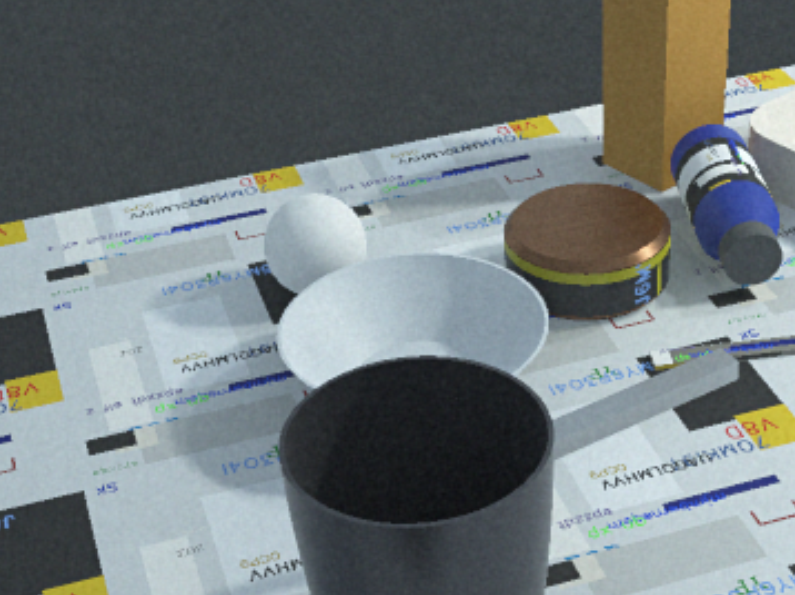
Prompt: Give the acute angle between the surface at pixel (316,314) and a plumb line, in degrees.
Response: 42°

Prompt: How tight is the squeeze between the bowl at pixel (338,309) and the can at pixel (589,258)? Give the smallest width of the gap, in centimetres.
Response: 2 centimetres

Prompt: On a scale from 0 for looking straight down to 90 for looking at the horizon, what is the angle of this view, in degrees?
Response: 57°

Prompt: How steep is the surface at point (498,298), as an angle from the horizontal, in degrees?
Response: 46°

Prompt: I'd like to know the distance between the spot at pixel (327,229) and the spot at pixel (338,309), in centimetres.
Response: 5 centimetres

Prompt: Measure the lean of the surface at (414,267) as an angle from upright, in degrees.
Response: 39°

